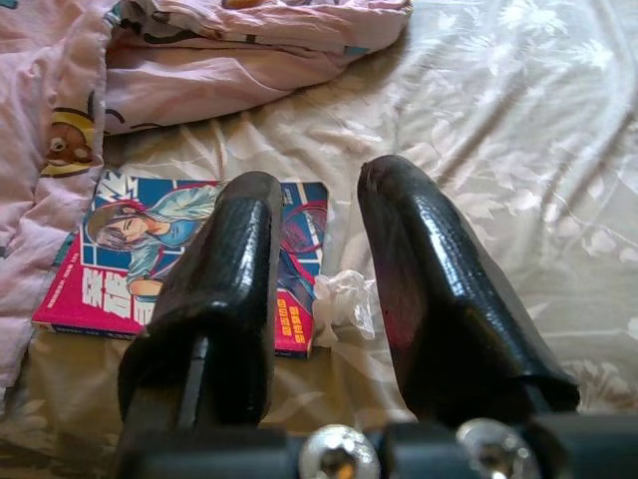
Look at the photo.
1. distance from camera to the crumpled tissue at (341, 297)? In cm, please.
26.6 centimetres.
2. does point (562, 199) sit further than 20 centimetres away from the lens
Yes.
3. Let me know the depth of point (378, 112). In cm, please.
42.7 centimetres.
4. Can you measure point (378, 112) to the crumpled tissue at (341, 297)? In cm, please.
24.3 centimetres.
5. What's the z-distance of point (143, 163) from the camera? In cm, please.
39.8 centimetres.
